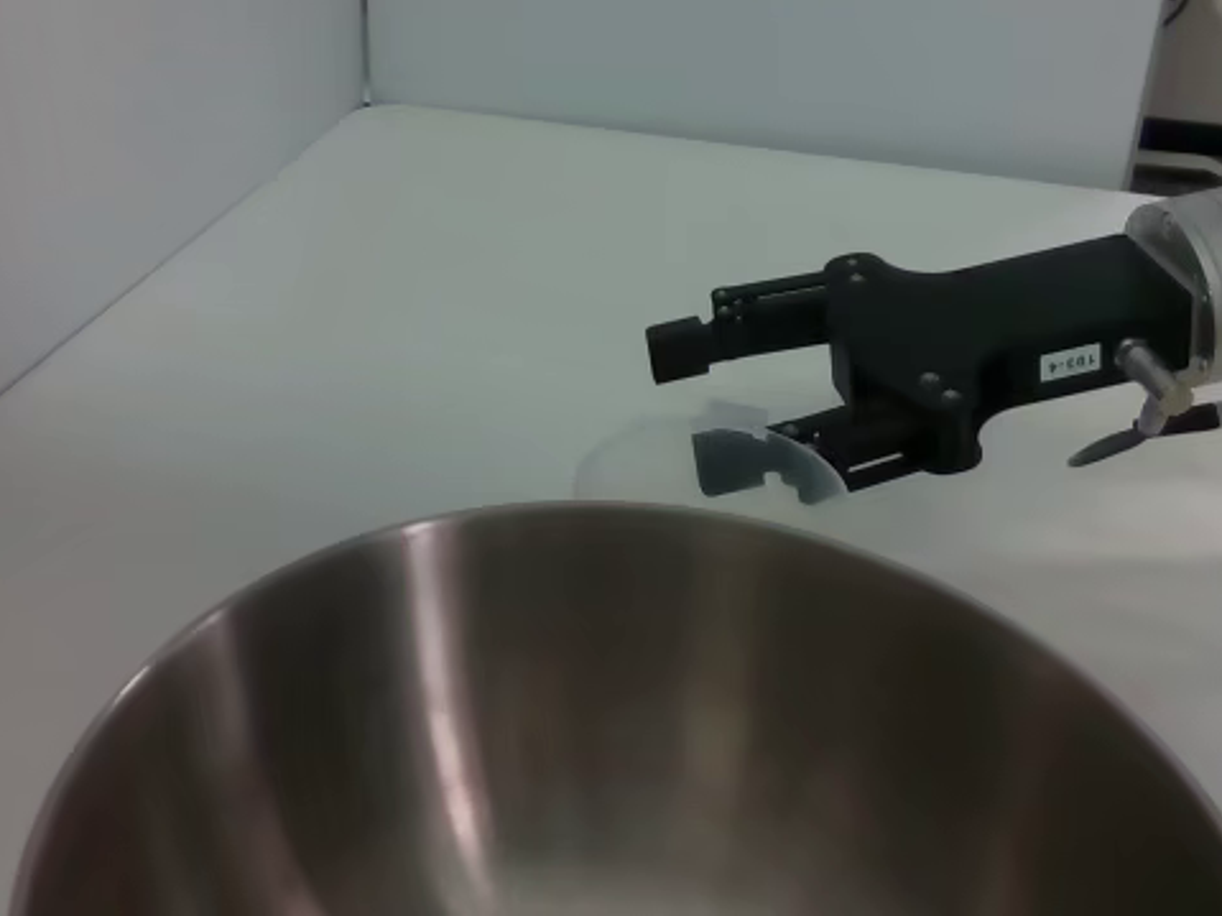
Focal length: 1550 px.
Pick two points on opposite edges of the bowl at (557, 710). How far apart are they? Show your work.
Real size ≈ 20.9 cm
Edges: (105, 710), (1123, 710)
Size in the image = 1123 − 105 = 1018 px
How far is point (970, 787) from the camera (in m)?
0.351
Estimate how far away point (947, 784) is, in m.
0.355
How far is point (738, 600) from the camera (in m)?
0.381
